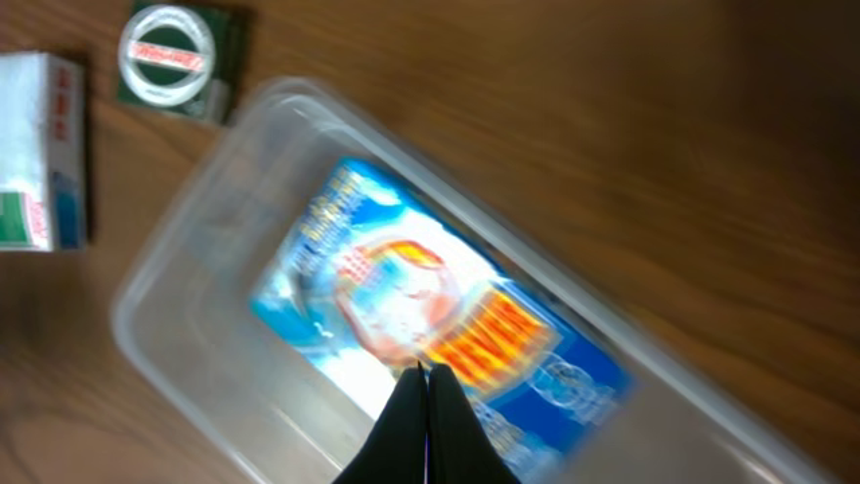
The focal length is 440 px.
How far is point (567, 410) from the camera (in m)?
0.203
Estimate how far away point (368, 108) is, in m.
0.251
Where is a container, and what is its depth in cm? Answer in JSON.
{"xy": [679, 437], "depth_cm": 22.9}
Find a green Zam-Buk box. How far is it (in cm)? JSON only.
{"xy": [180, 42], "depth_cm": 24.1}
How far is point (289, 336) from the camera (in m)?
0.229
